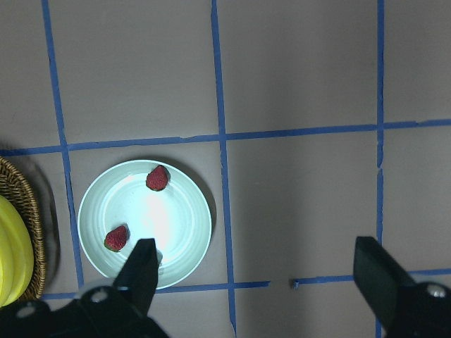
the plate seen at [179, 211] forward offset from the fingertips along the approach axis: 327 mm
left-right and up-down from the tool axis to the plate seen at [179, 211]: 98 mm to the left; 98 mm down
